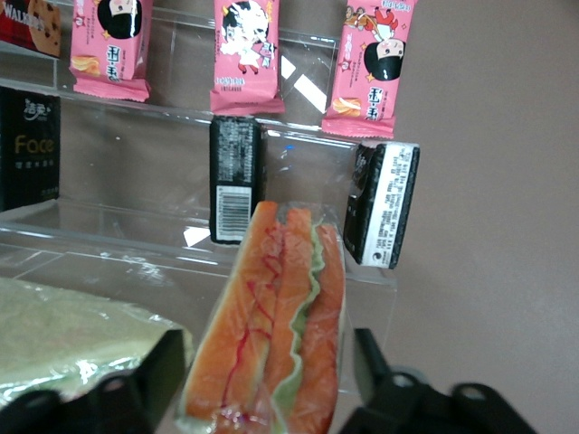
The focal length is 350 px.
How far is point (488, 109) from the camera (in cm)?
32.9
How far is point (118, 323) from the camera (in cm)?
18.7
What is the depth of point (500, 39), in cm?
31.7
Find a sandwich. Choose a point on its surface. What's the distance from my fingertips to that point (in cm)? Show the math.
Where the fingertips would meet: pixel (271, 337), depth ≈ 15.5 cm
Sandwich: pixel (271, 335), depth ≈ 12.5 cm
Forward = object depth - fingertip depth = 12.5 - 15.5 = -3.0 cm
Right of the fingertips ≈ 0.2 cm
Down from the fingertips ≈ -1.1 cm
Distance = √(forward² + right² + down²) = √((-3.0)² + 0.2² + (-1.1)²) = 3.2 cm
